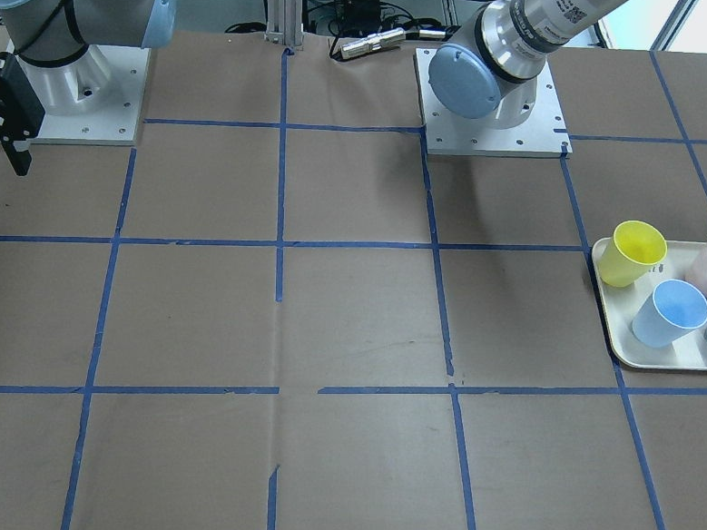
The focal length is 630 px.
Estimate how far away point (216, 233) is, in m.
0.971
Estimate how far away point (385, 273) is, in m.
0.949
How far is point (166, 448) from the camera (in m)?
0.805
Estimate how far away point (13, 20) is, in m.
0.928
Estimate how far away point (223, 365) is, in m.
0.866
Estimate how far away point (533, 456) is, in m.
0.824
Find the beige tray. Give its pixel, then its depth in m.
(658, 319), 0.857 m
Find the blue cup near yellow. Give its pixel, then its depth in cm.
(677, 308), 89.4 cm
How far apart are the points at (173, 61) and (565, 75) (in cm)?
73.1
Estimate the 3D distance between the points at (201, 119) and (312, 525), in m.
0.697
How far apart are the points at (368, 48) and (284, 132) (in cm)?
25.1
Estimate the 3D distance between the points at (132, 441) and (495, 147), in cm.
74.4
